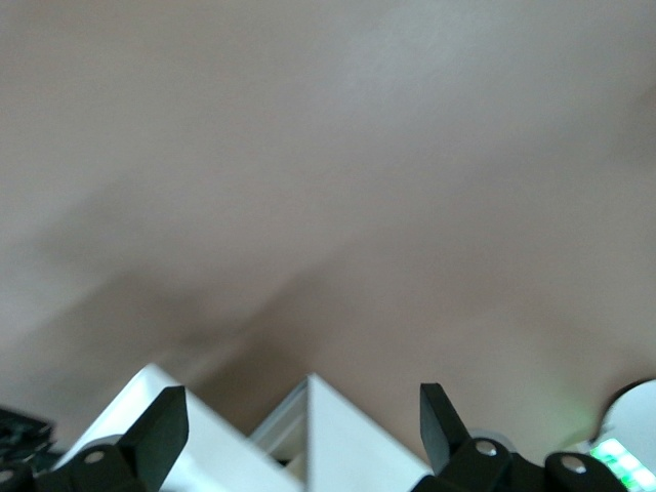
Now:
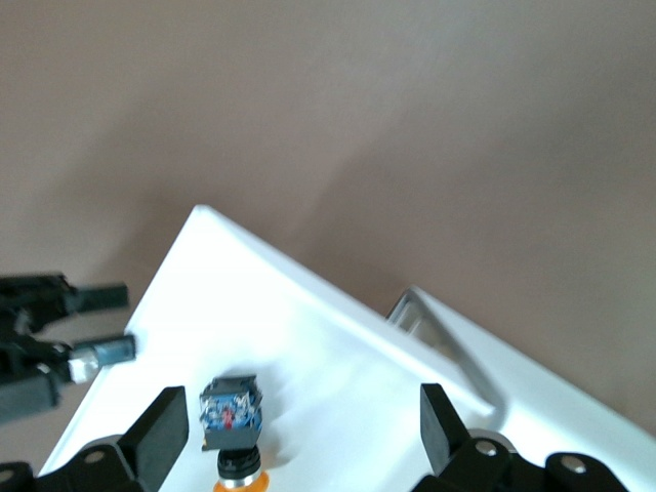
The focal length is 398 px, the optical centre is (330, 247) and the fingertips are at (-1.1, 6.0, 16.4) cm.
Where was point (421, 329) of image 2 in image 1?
[292, 435]
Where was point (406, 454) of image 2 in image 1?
out of view
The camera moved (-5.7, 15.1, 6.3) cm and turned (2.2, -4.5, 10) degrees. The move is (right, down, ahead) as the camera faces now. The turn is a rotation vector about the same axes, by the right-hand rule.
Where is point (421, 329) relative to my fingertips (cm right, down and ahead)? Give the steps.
In image 1: (292, 435)
Lens distortion: small
Without the rotation = (292, 435) rotated by (-2.2, 4.5, -10) degrees = (358, 455)
Disparity in y = 455 - 329 = 126 px
Pixels from centre = 455 - 247 = 208 px
Depth = (focal length * move down - pixels from centre * move ahead) / disparity = (398 * 15.1 - 208 * 6.3) / 126 = (6009.8 - 1310.4) / 126 = 4699.4 / 126 = 37.3 cm
Right of the camera = (x - centre x) * depth / focal length = (421 - 330) * 37.3 / 398 = 8.5 cm
Down from the camera = (y - centre y) * depth / focal length = (329 - 247) * 37.3 / 398 = 7.7 cm
Offset = (right, down, depth) - fingertips = (8.5, 7.7, 37.3) - (-1.1, 6.0, 16.4) = (9.6, 1.7, 20.9) cm
Between the fingers? no
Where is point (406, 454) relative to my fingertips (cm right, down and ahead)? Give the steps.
In image 1: out of view, so can't triangulate
Depth by eye ~ 29.1 cm
Right of the camera ~ 5.6 cm
Down from the camera ~ 15.3 cm
Offset = (right, down, depth) - fingertips = (5.6, 15.3, 29.1) - (-1.1, 6.0, 16.4) = (6.7, 9.3, 12.7) cm
Between the fingers? no
